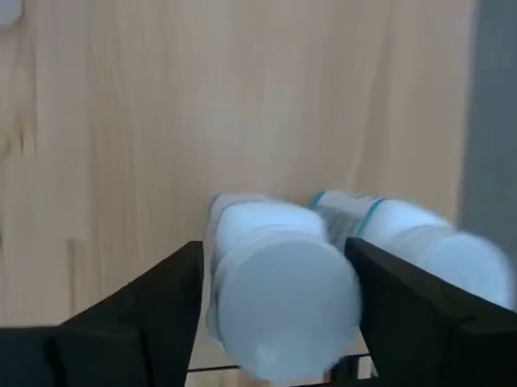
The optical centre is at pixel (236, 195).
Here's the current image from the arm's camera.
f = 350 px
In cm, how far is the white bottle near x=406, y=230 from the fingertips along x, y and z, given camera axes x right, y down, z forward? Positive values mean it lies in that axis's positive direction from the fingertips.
(4.4, -0.7, 0.4)
